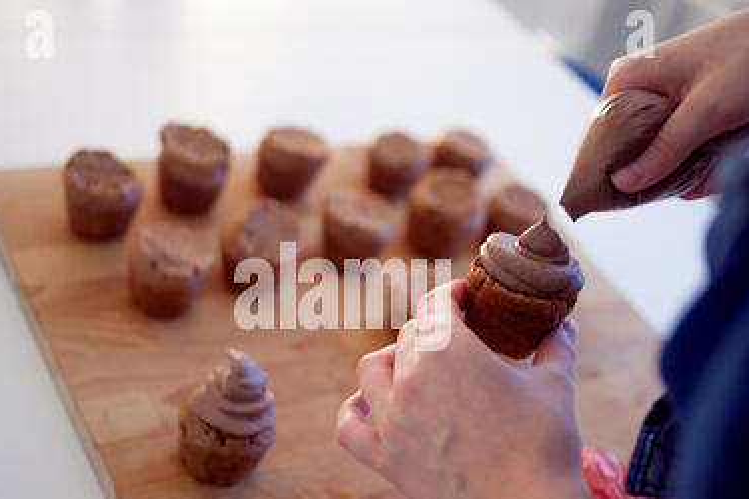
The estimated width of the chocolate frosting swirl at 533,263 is 2 inches.
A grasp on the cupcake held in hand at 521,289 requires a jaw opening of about 2 inches.
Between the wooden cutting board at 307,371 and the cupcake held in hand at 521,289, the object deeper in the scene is the wooden cutting board.
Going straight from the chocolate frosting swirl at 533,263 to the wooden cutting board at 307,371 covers 13 inches.
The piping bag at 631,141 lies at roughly 30 inches from the camera.
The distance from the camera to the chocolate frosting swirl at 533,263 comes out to 30 inches.
